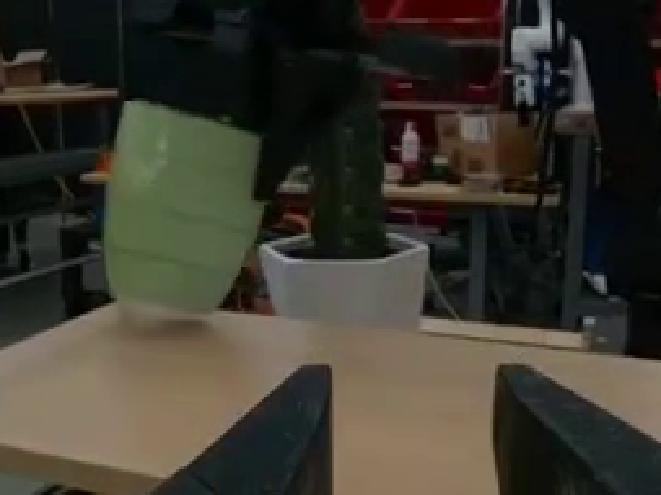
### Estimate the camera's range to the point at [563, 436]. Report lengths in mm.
82mm

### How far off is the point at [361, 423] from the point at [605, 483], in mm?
274mm

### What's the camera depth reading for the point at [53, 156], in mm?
4149mm

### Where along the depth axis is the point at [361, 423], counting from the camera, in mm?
341mm

